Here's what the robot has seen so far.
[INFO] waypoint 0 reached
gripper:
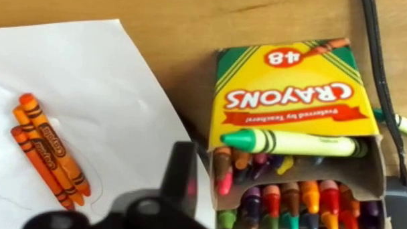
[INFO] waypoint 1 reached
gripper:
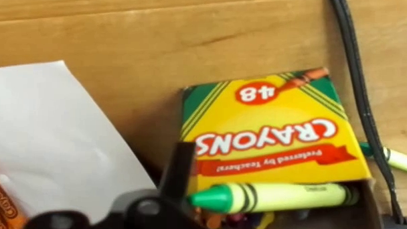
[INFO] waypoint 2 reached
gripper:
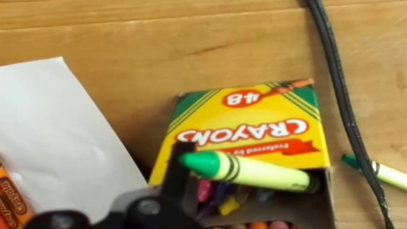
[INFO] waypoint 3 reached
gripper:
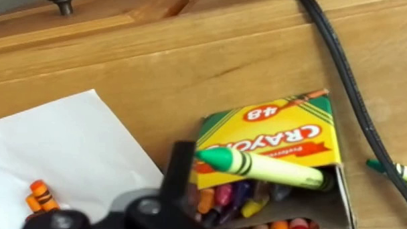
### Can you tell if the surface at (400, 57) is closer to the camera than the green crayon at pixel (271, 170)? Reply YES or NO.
NO

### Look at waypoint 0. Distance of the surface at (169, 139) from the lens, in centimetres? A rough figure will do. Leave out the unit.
29

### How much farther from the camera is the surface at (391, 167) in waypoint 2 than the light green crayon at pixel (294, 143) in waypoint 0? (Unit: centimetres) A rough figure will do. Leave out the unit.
8

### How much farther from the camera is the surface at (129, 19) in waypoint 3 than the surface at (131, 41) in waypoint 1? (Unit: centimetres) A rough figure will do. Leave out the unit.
9

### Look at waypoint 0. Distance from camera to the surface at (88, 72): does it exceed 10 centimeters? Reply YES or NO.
YES

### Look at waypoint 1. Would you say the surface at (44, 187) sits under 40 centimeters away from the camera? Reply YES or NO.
YES

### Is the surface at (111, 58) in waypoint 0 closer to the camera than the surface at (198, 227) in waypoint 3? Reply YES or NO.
NO

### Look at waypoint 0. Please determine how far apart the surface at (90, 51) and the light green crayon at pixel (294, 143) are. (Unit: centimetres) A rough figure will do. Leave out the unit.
12

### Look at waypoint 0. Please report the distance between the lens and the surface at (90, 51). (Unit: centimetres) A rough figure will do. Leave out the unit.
25

